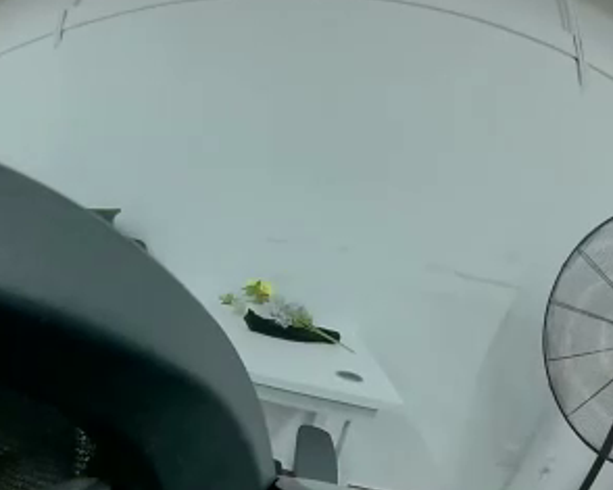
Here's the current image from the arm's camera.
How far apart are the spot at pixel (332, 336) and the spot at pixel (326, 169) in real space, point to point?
approx. 25.2 in
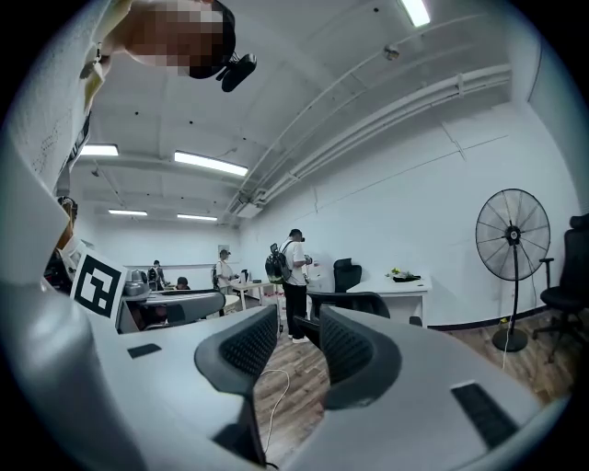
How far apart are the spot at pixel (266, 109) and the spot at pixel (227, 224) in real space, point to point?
approx. 195.8 in
